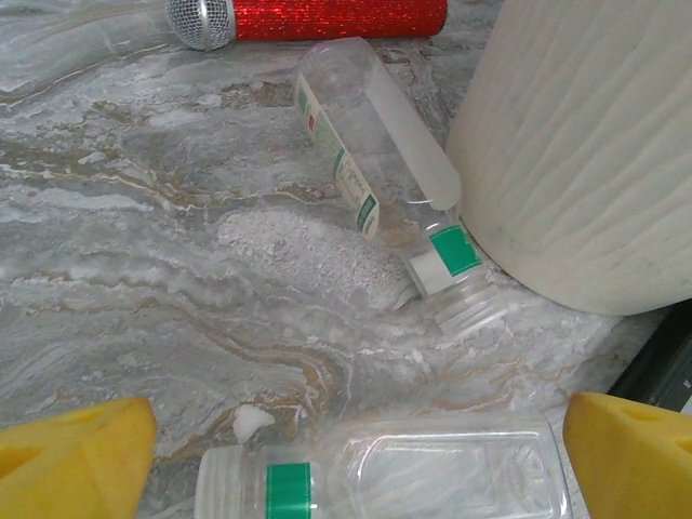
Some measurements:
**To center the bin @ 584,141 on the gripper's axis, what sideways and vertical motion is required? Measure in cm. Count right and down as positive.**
[10, -4]

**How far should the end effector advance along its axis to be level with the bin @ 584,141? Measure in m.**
0.13

